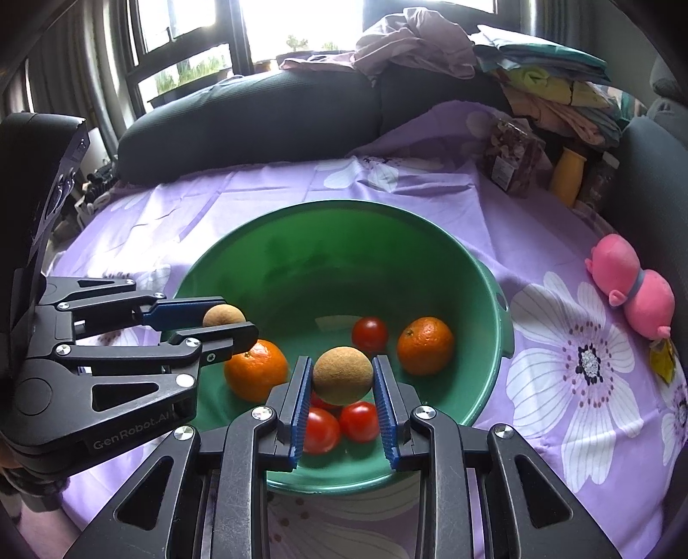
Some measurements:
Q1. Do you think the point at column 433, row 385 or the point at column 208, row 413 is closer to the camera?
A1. the point at column 208, row 413

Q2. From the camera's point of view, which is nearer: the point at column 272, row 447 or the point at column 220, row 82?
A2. the point at column 272, row 447

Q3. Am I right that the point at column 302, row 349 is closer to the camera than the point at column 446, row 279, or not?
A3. no

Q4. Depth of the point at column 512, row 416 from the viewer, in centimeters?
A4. 16.0 centimeters

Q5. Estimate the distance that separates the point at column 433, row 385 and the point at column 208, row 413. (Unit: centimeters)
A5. 15.3 centimeters

